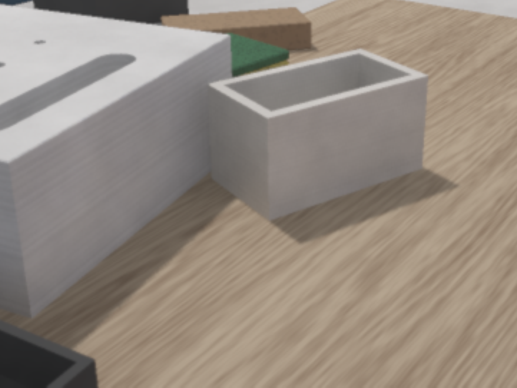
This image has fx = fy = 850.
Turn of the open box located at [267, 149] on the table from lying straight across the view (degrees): 33°
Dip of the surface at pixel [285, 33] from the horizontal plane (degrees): 90°
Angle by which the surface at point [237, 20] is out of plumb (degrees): 89°
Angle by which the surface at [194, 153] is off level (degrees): 90°
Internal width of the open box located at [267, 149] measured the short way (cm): 4.0 cm
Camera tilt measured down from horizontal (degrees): 28°
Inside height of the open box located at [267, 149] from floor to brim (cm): 4.4 cm
